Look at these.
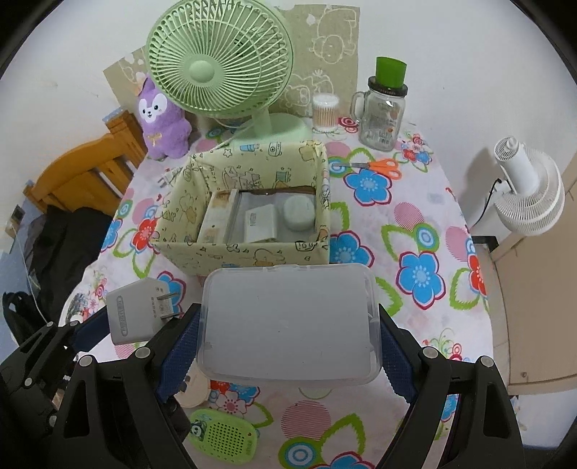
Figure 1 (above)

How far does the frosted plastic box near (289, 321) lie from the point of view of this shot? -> 9.3 centimetres
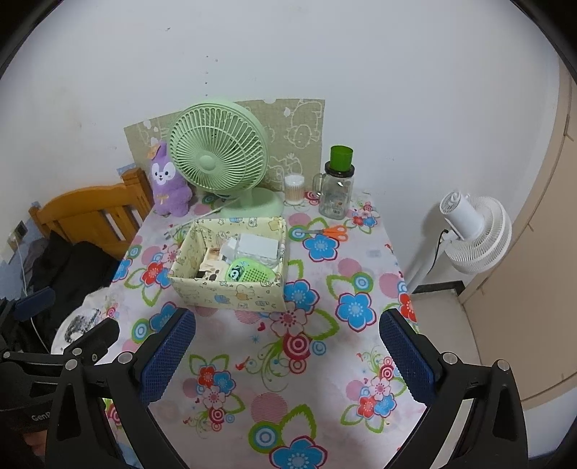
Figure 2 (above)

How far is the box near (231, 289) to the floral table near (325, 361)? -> 19.7 centimetres
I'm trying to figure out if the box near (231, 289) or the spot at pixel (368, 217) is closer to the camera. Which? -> the box near (231, 289)
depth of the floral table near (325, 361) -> 33.5 centimetres
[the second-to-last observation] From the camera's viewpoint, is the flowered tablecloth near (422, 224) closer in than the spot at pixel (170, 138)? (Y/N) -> Y
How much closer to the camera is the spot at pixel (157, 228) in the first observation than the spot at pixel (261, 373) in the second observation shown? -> 9.4 centimetres
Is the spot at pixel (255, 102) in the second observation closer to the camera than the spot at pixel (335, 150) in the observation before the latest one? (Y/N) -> N
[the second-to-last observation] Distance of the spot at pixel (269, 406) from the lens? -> 21.3 centimetres
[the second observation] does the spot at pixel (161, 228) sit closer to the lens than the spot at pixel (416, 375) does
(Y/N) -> N
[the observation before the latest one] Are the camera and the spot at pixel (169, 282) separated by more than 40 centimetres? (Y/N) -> N
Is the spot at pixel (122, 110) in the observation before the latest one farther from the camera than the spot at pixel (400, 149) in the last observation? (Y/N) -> N
